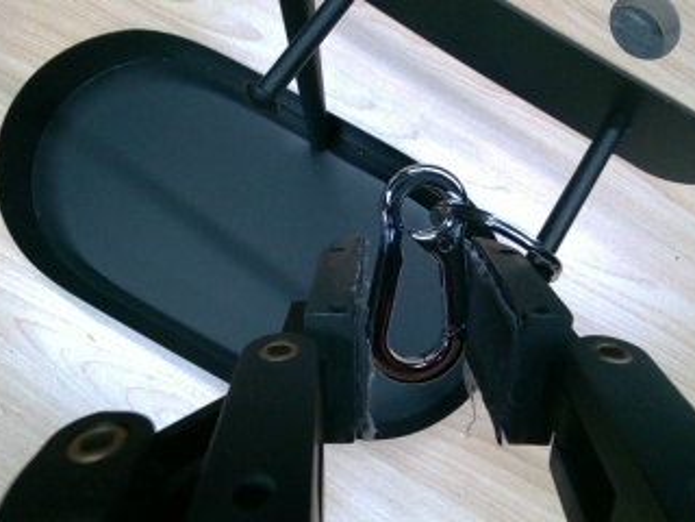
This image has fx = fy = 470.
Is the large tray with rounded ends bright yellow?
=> No, it is black.
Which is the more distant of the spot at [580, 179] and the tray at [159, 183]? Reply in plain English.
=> Between the spot at [580, 179] and the tray at [159, 183], the object deeper in the scene is the tray.
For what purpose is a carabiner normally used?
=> Clipping or fastening things together
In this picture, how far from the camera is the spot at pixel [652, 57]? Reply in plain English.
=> In camera coordinates, the spot at pixel [652, 57] has a depth of 29.9 centimetres.
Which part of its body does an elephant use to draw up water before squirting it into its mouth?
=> An elephant uses its trunk to draw up water.
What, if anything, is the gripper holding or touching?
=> A silver carabiner
